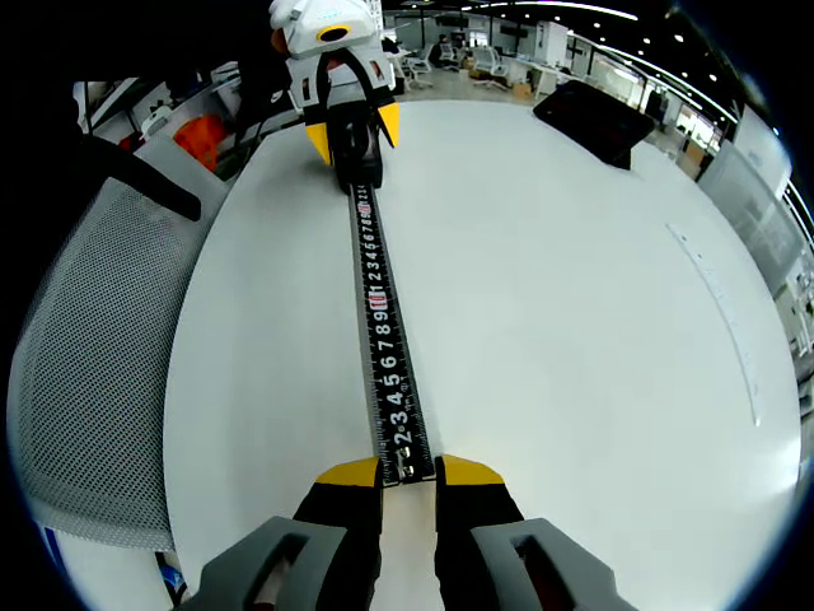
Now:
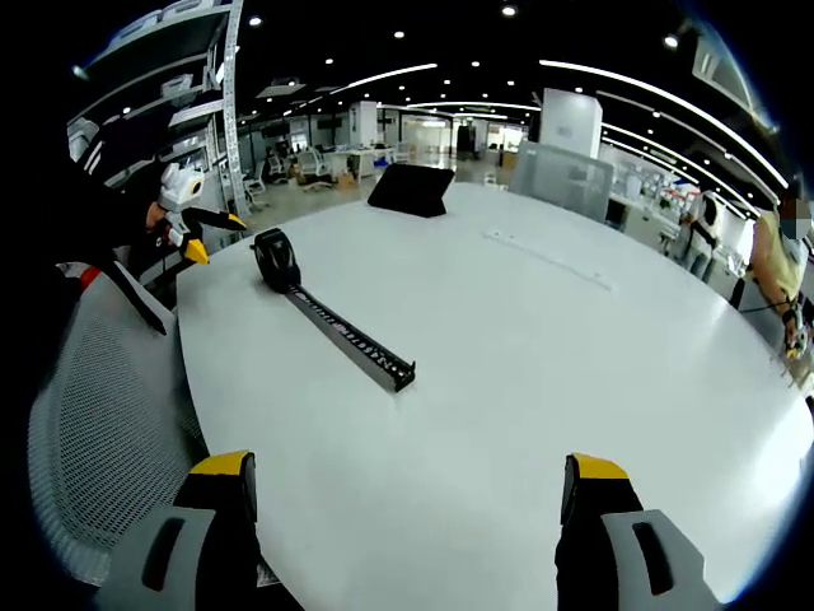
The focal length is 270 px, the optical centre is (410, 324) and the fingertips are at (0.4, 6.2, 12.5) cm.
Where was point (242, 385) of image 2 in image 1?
[228, 327]
